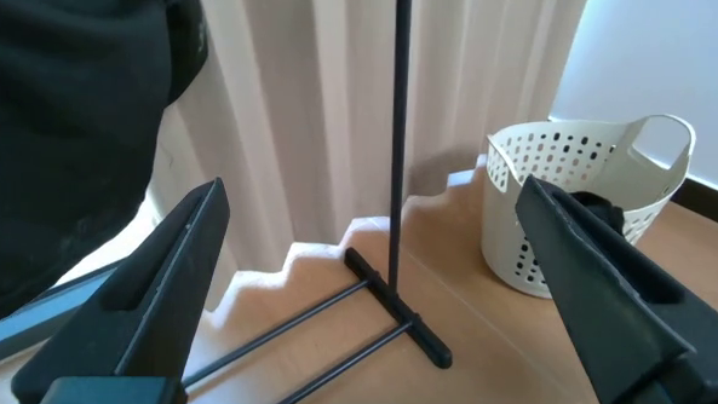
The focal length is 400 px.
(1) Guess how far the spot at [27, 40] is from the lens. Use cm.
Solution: 25.0 cm
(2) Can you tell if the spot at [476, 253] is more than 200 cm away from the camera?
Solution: no
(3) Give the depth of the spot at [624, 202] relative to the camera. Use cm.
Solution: 102.9 cm
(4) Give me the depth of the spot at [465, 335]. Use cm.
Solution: 95.0 cm
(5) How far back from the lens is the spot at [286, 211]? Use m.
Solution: 1.058 m
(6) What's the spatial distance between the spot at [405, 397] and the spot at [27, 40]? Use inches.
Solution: 33.3 in
